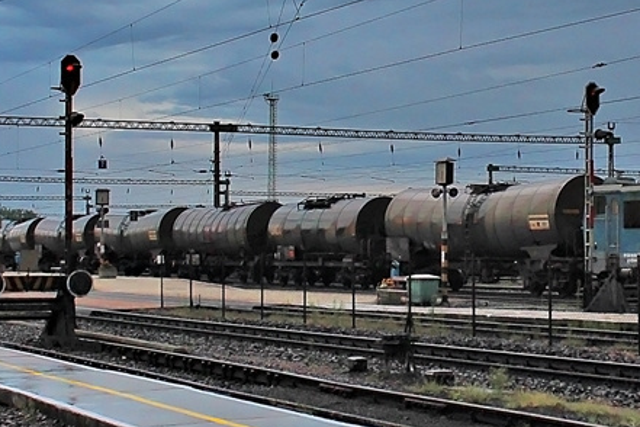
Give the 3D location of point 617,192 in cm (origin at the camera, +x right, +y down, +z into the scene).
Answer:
(897, -63, 3734)

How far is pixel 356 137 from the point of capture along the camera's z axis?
7311cm

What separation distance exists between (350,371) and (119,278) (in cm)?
5155

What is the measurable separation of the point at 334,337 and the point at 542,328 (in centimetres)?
454

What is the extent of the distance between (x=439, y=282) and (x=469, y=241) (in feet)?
12.1

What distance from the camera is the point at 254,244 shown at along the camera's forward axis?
54804 mm

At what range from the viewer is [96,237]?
229ft

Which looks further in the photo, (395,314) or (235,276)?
(235,276)

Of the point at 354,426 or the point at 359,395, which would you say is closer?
the point at 354,426

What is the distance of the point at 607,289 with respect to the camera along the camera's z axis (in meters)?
32.2

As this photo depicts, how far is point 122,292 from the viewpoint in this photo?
2129 inches

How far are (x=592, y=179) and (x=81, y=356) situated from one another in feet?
55.2

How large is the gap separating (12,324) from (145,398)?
2092 cm

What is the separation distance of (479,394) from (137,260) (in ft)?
174

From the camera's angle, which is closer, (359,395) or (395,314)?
(359,395)

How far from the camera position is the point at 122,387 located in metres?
18.0

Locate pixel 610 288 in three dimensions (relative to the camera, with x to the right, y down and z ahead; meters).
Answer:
(7.49, 1.93, 31.97)

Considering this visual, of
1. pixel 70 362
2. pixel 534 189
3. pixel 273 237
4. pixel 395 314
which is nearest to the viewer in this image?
pixel 70 362

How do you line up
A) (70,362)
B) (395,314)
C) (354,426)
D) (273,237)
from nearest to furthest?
(354,426) → (70,362) → (395,314) → (273,237)

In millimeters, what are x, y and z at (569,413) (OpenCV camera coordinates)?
(2988, 2395, 14863)

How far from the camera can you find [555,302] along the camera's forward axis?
3793cm

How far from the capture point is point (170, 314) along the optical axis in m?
37.0

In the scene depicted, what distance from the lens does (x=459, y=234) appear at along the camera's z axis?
44568 millimetres
